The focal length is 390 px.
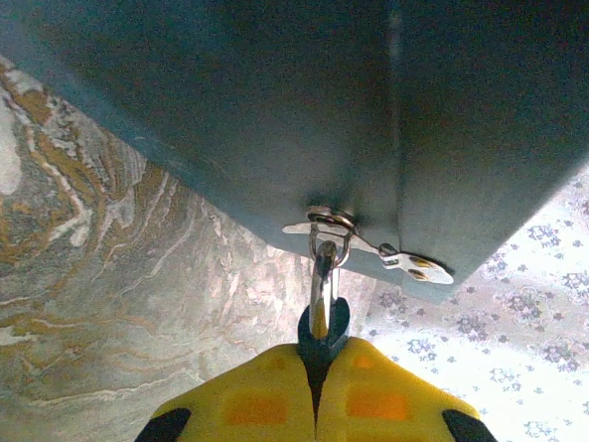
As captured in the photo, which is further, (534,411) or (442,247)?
(534,411)

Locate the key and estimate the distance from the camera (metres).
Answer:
(324, 310), 0.085 metres

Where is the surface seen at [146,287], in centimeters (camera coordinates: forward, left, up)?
(10.3, 3.9, -1.7)

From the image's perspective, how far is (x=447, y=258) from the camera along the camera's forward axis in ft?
0.339

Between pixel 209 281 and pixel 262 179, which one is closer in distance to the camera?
pixel 262 179

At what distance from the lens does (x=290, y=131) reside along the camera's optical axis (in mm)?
64

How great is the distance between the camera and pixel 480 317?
0.610 m

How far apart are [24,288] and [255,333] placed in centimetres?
12.4

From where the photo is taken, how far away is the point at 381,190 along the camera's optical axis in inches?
2.89

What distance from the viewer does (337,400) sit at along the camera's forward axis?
0.214ft

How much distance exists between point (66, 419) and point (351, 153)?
87mm

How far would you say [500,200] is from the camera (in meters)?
0.063

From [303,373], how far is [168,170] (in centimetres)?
5.8

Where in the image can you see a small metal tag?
(417, 269)

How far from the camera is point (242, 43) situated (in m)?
0.047

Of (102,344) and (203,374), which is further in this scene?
(203,374)

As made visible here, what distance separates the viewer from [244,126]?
0.067 metres

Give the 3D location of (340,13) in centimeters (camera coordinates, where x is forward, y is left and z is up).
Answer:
(3.9, -0.5, 2.1)

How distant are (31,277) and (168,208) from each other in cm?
3.7
